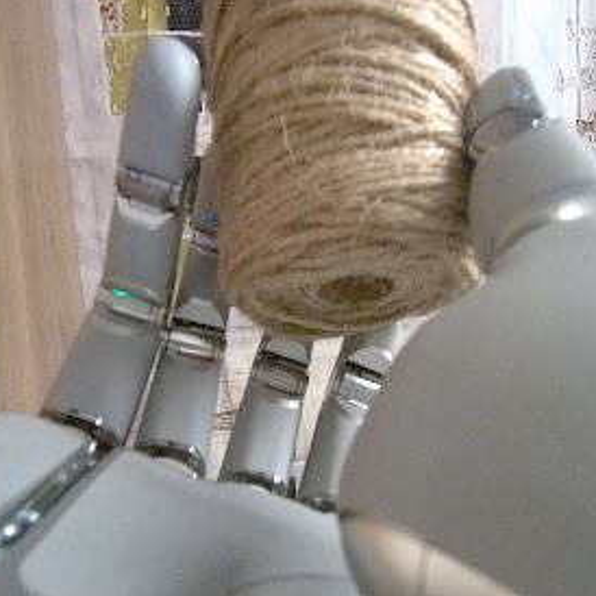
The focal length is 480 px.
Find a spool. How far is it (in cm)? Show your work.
Position in the image: (336, 133)
Edges: (213, 149), (465, 146)
Apparent size = √((465 - 213)² + (149 - 146)²) = 252 px
True size ≈ 5.1 cm
Distance from the camera = focal length · true size / apparent size = 480 · 5.1 / 252 = 9.7 cm
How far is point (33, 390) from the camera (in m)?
0.35
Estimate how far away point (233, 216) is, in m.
0.10
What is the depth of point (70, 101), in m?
0.49
